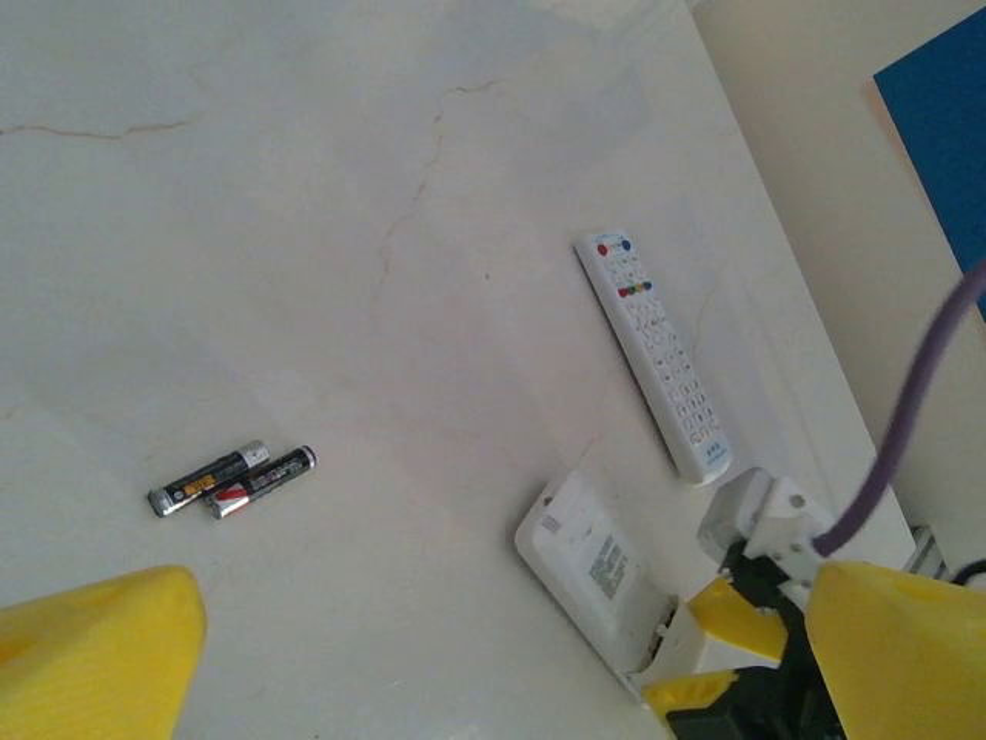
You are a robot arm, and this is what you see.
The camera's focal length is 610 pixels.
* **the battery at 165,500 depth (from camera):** 0.205 meters.
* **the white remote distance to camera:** 0.392 meters.
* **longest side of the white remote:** 0.180 meters.
